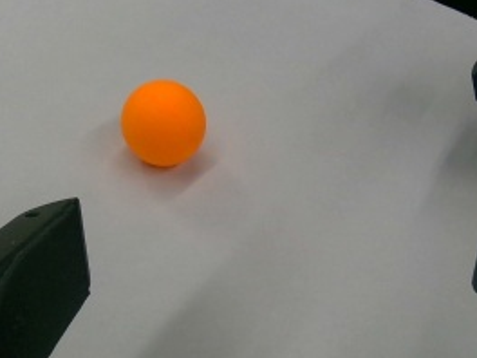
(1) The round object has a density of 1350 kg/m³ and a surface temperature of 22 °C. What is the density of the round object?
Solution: The density of the round object is 1350 kg/m³.
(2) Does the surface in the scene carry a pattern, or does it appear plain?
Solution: The surface appears plain, with only soft shadows across it.
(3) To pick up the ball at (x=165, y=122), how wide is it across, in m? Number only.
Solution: 0.038
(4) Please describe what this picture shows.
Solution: A bright orange ball rests on a pale grey surface, with dark gripper parts visible at the edges of the view.
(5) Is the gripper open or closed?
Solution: It is open.
